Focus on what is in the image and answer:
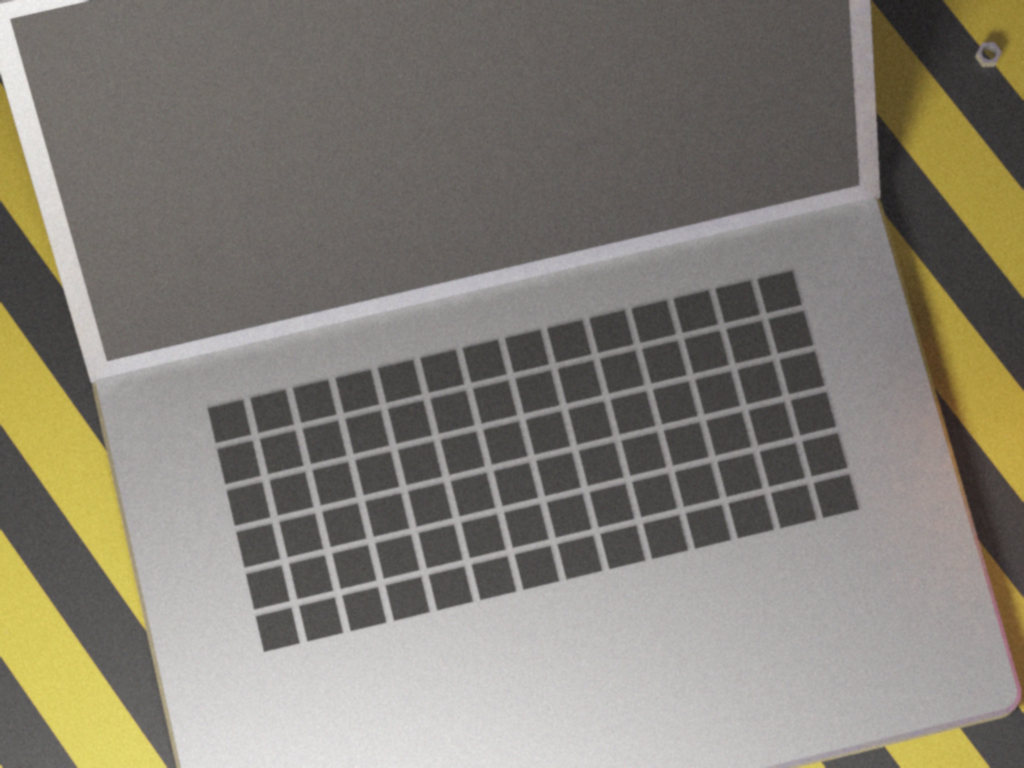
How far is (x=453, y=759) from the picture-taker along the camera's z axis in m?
1.546

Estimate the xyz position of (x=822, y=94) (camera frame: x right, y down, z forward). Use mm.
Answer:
(133, -124, 1562)

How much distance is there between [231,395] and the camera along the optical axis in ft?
5.216

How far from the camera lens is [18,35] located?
1.445 meters

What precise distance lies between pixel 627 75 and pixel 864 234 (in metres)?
0.147

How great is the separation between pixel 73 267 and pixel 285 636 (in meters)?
0.181

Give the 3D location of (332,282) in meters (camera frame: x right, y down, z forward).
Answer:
(-0.078, -0.044, 1.580)

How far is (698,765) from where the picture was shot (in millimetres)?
1545

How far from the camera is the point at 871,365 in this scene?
1593 millimetres

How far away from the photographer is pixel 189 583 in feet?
5.142

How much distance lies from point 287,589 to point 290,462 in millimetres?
56

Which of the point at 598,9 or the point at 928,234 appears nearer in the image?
the point at 598,9

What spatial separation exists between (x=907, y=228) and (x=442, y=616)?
272 millimetres

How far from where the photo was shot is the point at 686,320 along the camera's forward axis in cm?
159.8

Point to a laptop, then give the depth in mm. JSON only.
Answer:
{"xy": [507, 379], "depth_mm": 1592}

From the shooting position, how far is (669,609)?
1564 mm

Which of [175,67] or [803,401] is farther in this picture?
[803,401]
